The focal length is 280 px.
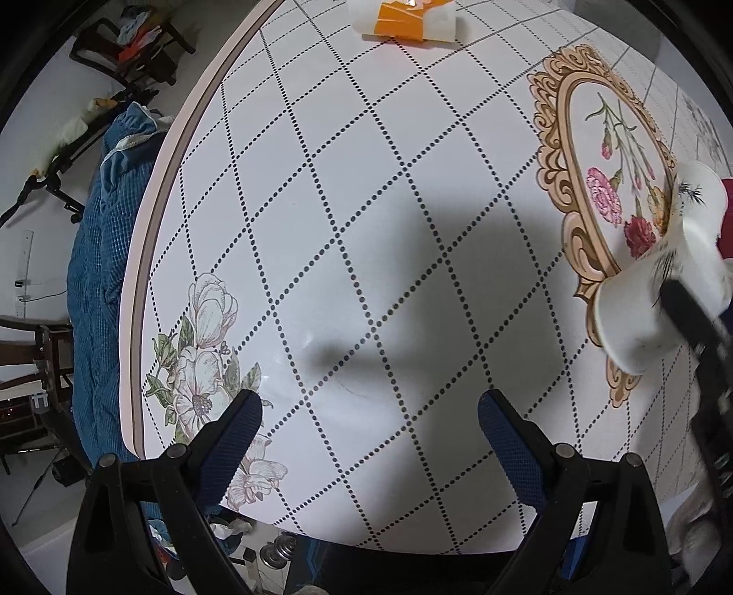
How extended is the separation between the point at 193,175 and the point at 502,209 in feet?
0.841

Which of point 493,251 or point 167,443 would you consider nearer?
point 493,251

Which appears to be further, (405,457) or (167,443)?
(167,443)

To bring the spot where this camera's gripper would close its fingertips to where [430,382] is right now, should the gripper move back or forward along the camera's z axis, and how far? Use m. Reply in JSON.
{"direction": "forward", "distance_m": 0.041}

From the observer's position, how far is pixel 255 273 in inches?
7.33

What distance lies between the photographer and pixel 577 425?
0.157 metres

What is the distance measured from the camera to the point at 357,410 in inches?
6.97

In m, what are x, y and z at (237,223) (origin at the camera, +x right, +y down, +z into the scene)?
(-0.099, -0.067, 0.188)

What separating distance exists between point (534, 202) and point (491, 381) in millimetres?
129

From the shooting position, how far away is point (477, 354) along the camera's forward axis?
6.63 inches

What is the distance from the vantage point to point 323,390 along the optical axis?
0.180 m

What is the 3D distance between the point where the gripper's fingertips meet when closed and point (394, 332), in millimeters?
52

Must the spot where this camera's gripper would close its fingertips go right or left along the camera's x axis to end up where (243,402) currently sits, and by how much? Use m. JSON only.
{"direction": "left", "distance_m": 0.049}

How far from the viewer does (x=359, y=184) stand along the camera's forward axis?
0.177 m

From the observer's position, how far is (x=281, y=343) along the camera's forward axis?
7.22 inches

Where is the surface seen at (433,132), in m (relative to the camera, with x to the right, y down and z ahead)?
(0.047, -0.131, 0.171)

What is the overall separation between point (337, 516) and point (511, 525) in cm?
14.6

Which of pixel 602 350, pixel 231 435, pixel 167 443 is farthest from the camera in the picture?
pixel 167 443

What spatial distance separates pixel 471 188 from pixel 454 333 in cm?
9.9

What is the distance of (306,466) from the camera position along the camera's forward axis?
0.181 metres

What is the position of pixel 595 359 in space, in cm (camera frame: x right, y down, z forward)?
(16.9, 3.6, 15.6)

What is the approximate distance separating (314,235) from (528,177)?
16.0 cm

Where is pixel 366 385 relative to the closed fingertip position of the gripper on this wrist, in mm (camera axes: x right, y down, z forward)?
(-1, 13, 46)

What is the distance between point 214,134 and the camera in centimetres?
19.4

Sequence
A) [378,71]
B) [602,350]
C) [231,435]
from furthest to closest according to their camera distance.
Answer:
[378,71] > [602,350] > [231,435]

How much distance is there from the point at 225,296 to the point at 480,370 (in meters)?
0.186

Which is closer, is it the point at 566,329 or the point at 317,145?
the point at 566,329
